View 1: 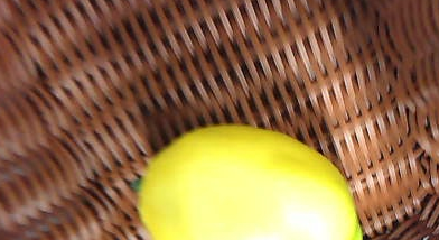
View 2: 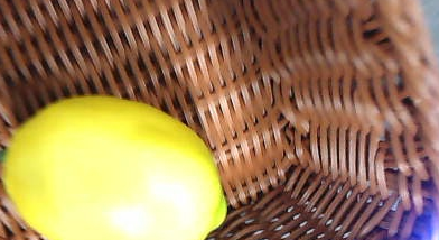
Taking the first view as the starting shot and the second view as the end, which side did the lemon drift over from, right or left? right
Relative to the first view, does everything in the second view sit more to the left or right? left
